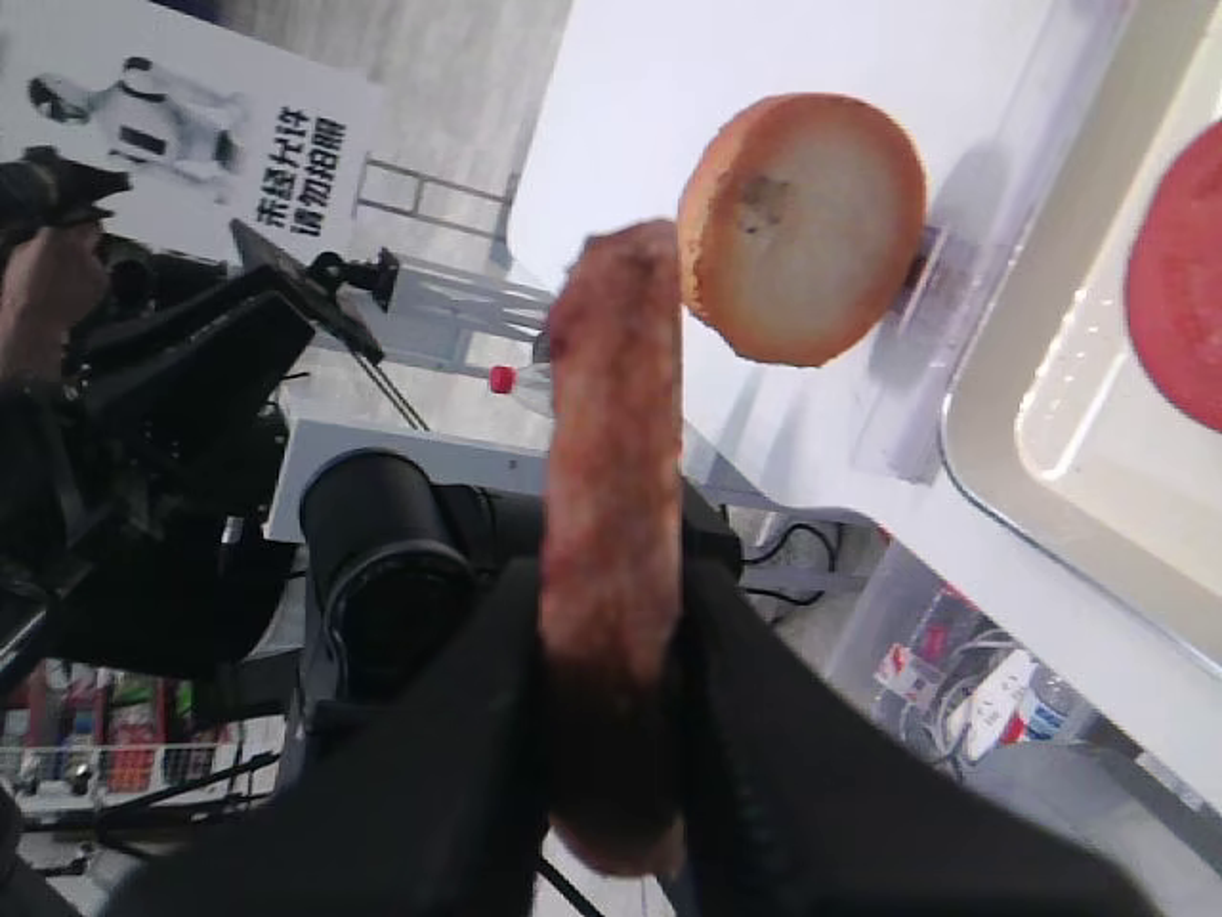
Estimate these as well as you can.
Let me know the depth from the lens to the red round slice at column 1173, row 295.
22.7 centimeters
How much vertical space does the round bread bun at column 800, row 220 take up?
10.0 centimeters
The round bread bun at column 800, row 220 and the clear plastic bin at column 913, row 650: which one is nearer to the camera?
the round bread bun
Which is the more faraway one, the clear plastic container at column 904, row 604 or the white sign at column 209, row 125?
the white sign
